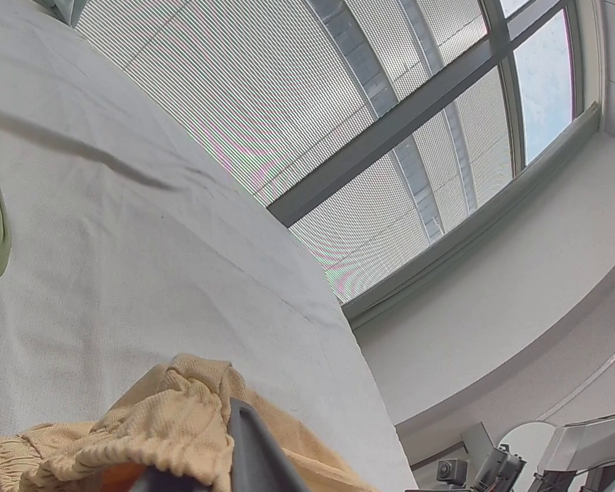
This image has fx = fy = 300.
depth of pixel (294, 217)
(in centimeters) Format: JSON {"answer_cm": 153.8}
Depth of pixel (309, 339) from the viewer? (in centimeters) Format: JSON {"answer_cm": 78.0}
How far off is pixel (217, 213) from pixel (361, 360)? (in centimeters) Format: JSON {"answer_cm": 86.4}
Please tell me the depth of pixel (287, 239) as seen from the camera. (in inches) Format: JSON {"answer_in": 53.8}
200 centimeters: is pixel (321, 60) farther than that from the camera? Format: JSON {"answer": false}
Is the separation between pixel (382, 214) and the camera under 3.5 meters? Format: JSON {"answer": true}
